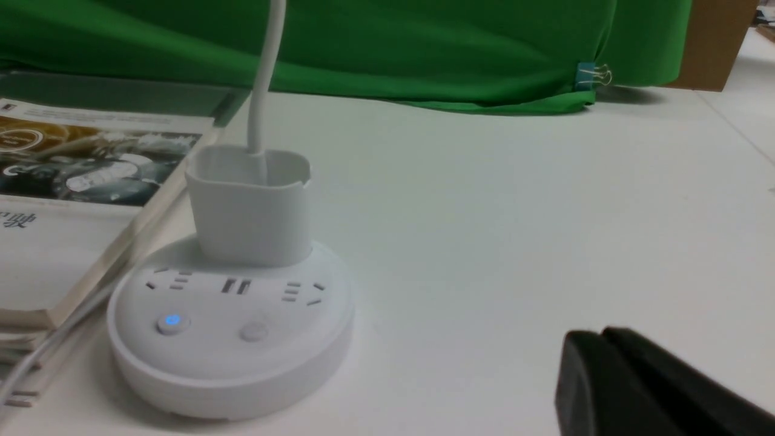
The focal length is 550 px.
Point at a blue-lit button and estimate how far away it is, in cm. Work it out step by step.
Pixel: (173, 323)
Edge pixels: (157, 323), (189, 323)
Apparent size = 189 - 157 = 32 px
Actual size ≈ 1.6 cm
Depth = focal length * actual size / apparent size = 550 * 1.6 / 32 = 27.5 cm
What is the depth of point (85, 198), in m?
0.364
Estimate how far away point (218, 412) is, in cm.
26.9
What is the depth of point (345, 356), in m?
0.314
